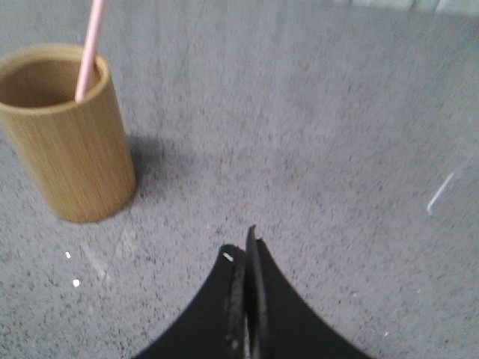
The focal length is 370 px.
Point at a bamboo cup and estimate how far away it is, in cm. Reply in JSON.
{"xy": [70, 143], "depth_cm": 25.5}
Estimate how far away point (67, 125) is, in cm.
24.3
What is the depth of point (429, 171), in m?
0.392
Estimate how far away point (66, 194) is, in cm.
29.3
